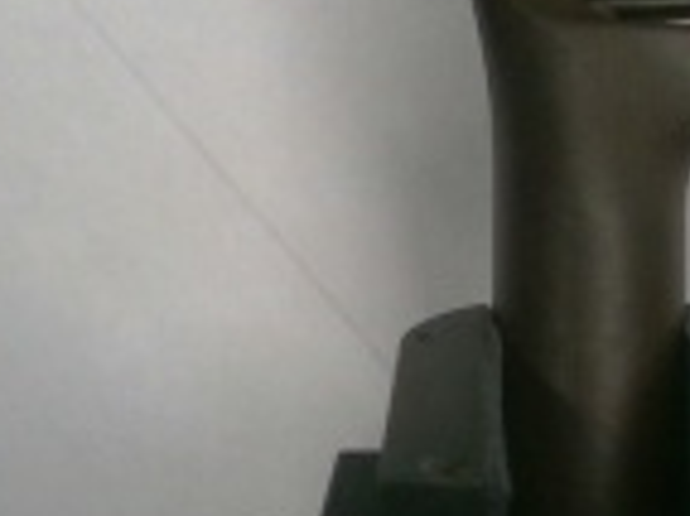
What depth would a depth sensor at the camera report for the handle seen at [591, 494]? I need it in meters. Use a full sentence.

The distance between the lens and the handle seen at [591, 494] is 0.084 metres.

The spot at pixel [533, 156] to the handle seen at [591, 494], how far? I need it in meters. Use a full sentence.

The handle seen at [591, 494] lies at a distance from the spot at pixel [533, 156] of about 0.028 metres.

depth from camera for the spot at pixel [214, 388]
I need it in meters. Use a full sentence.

The camera sees the spot at pixel [214, 388] at a depth of 0.148 metres.

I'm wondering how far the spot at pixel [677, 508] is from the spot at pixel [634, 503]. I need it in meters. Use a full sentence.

The estimated distance from the spot at pixel [677, 508] to the spot at pixel [634, 503] is 0.004 metres.

